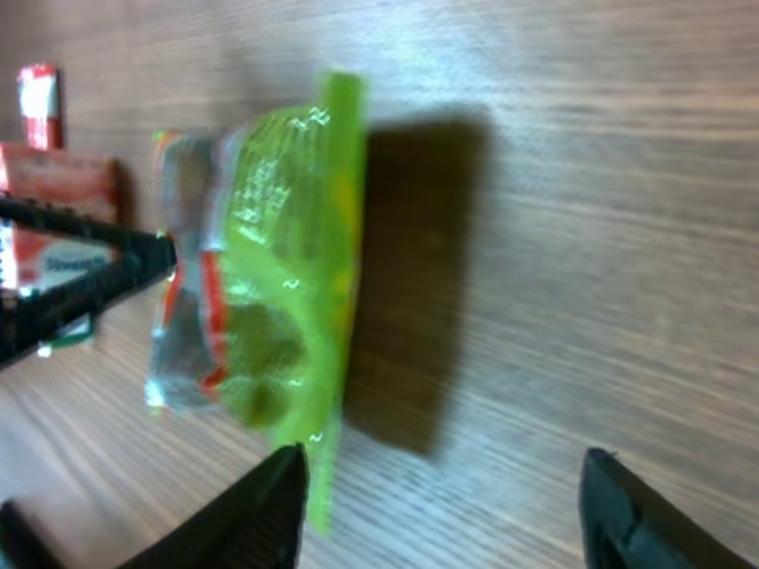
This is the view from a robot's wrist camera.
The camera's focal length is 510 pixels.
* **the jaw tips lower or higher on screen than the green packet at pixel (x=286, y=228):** lower
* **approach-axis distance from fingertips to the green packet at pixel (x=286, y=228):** 7.7 cm
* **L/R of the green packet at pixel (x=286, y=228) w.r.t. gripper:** left
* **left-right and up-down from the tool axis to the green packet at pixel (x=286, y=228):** left 4.8 cm, up 2.1 cm
